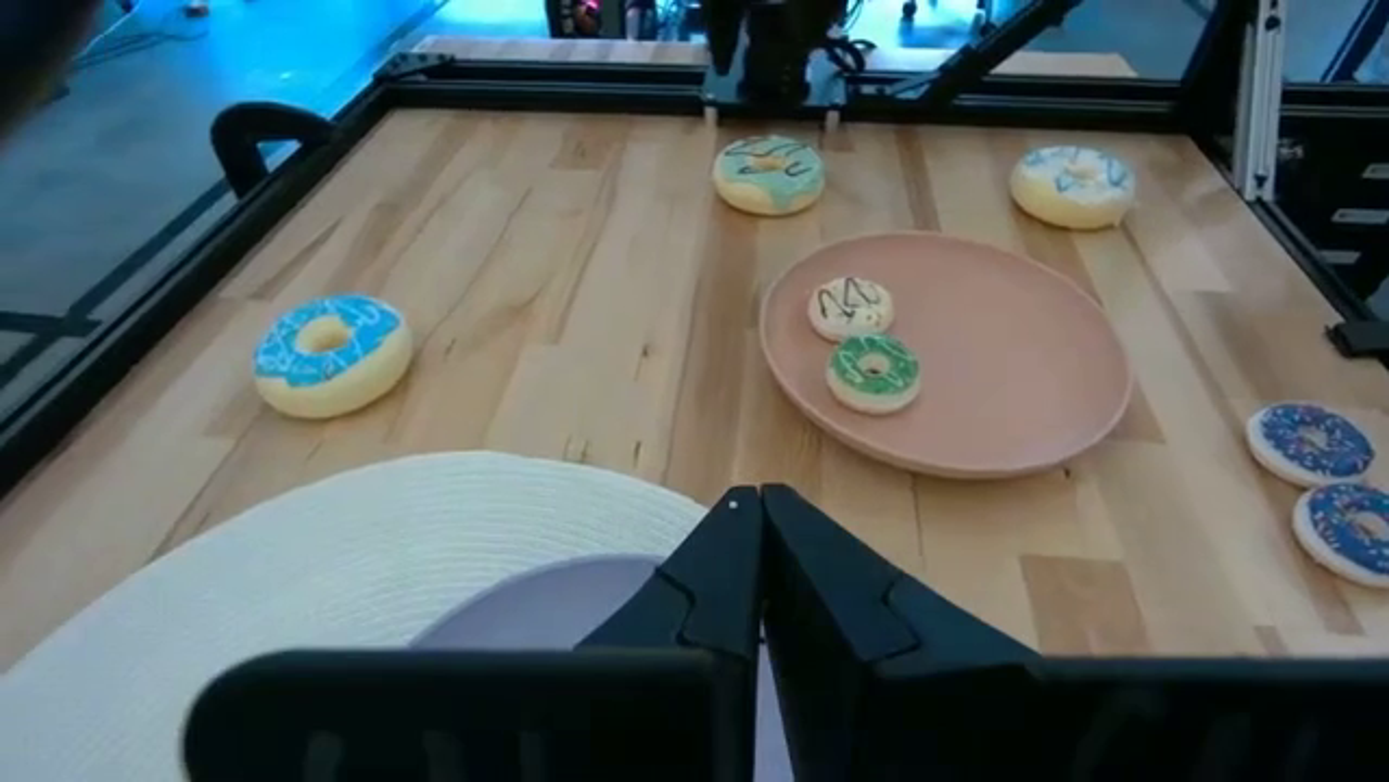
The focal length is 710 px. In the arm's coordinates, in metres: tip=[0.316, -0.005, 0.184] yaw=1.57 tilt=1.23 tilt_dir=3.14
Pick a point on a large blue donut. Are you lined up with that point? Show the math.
Large blue donut: pixel (1337, 500)
Spot straight below the gripper: below the picture
Gap right in the picture ≈ 0.278 m
Gap up in the picture ≈ 0.141 m
Picture right, in the arm's axes = (cos(yaw), sin(yaw)) = (cos(1.57), sin(1.57)) = (0.001, 1.000)
Picture up, in the arm's axes = (-sin(yaw), cos(yaw)) = (-1.000, 0.001)
Move = gap right × picture right + gap up × picture up = 0.278 × (0.001, 1.000) + 0.141 × (-1.000, 0.001) = (-0.141, 0.278) m
New position = tip + move = (0.316, -0.005) + (-0.141, 0.278) = (0.175, 0.273) m
Distance to move = √((-0.141)² + 0.278²) = 0.312 m
Lined up (within 0.02 m)? 0.312 ≥ 0.02, so no
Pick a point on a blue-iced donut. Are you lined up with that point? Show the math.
Blue-iced donut: pixel (1314, 448)
Spot straight below the gripper: below the picture
Gap right in the picture ≈ 0.285 m
Gap up in the picture ≈ 0.171 m
Picture right, in the arm's axes = (cos(yaw), sin(yaw)) = (cos(1.57), sin(1.57)) = (0.001, 1.000)
Picture up, in the arm's axes = (-sin(yaw), cos(yaw)) = (-1.000, 0.001)
Move = gap right × picture right + gap up × picture up = 0.285 × (0.001, 1.000) + 0.171 × (-1.000, 0.001) = (-0.171, 0.285) m
New position = tip + move = (0.316, -0.005) + (-0.171, 0.285) = (0.145, 0.280) m
Distance to move = √((-0.171)² + 0.285²) = 0.332 m
Lined up (within 0.02 m)? 0.332 ≥ 0.02, so no
